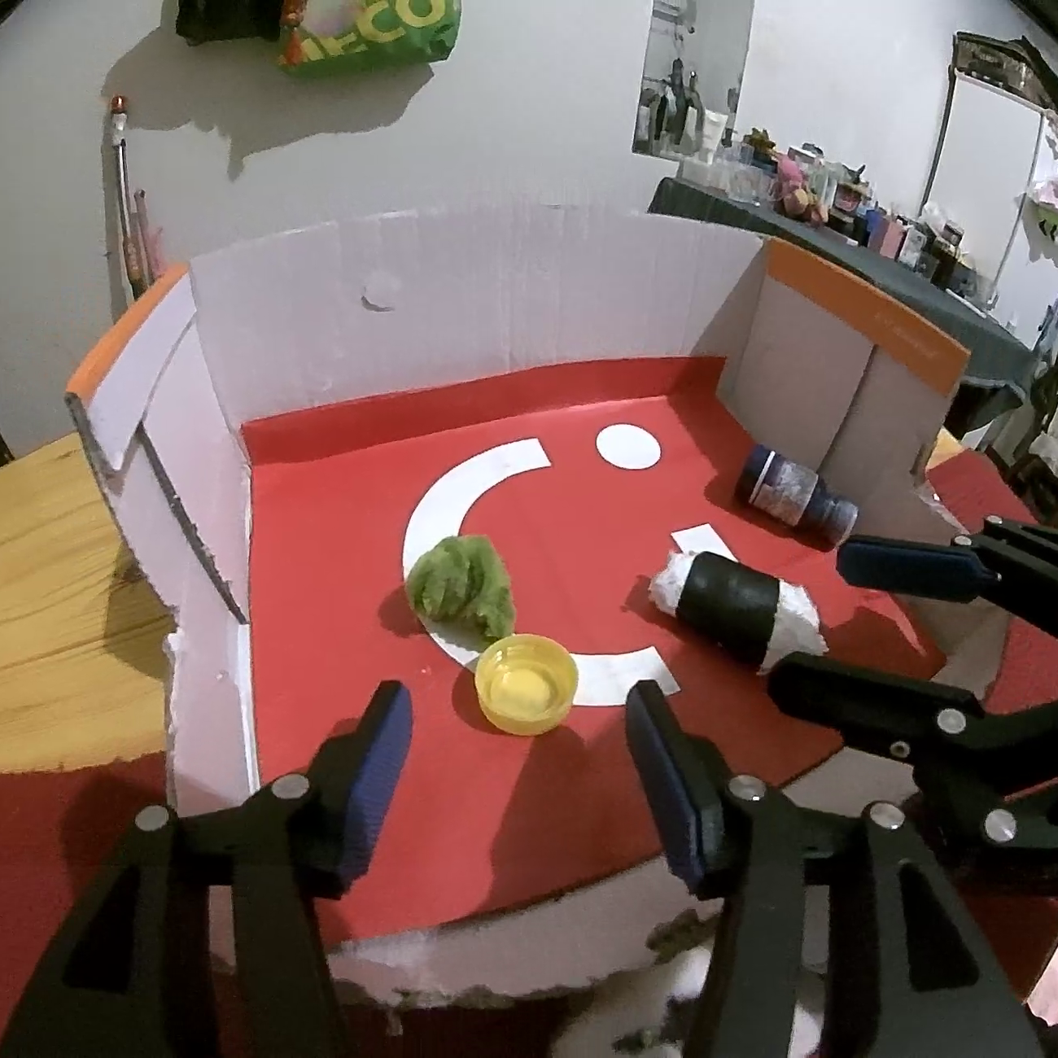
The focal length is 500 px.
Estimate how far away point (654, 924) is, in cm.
8.5
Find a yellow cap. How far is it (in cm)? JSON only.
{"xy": [525, 684], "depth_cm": 14.8}
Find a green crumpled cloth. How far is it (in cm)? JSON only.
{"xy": [464, 583], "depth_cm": 15.4}
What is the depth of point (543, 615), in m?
0.175
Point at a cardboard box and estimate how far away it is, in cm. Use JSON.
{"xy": [501, 309], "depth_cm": 20.3}
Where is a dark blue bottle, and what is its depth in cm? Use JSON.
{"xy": [794, 492], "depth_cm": 19.4}
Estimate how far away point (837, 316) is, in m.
0.179
